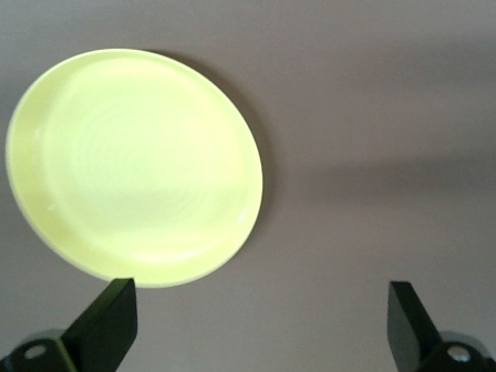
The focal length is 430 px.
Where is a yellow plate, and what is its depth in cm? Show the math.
Location: (135, 172)
Opposite edges: (7, 142), (261, 191)
Apparent size = √((261 - 7)² + (191 - 142)²) = 259 px
True size ≈ 18.3 cm
Distance = focal length · true size / apparent size = 430 · 18.3 / 259 = 30.4 cm
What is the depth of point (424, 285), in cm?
34.1
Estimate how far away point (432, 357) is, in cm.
10.4
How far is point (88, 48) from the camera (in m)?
0.295
